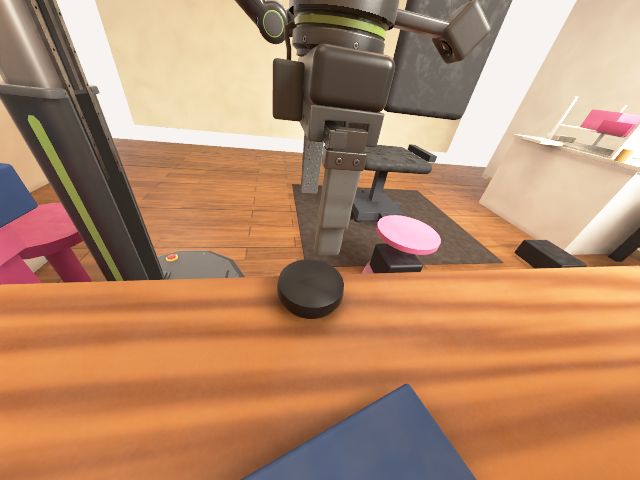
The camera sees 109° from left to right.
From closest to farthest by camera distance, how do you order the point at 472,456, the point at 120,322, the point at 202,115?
1. the point at 472,456
2. the point at 120,322
3. the point at 202,115

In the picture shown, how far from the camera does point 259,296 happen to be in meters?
0.301

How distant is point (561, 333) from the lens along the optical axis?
0.311 metres

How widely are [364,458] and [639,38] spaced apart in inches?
160.09

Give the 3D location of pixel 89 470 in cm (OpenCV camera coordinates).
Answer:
(-16.2, 16.2, 16.0)

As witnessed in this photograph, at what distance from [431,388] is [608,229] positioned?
2.824 meters

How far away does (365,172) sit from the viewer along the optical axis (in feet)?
10.520

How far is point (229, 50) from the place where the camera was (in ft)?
11.334

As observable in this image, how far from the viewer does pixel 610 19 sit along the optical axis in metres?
2.302

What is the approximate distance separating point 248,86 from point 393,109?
3.360 m

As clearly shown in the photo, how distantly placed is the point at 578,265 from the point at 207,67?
4.956 meters

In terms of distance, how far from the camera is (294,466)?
156 mm

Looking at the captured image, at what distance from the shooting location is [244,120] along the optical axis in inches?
158.50

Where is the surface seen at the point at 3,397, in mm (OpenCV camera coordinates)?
(-259, 129, 187)

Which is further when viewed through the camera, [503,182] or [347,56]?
[503,182]

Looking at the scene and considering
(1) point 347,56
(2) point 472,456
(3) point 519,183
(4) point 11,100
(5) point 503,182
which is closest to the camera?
(1) point 347,56

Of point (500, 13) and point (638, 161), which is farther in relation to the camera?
point (638, 161)

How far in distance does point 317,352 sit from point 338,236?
146mm

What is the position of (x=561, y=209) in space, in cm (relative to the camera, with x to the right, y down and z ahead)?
(209.3, -26.4, 197.9)

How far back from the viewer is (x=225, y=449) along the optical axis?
0.178 meters

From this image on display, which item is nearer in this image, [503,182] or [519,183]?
[519,183]

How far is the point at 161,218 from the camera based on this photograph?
1723 mm

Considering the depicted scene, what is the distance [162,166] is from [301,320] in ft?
9.749
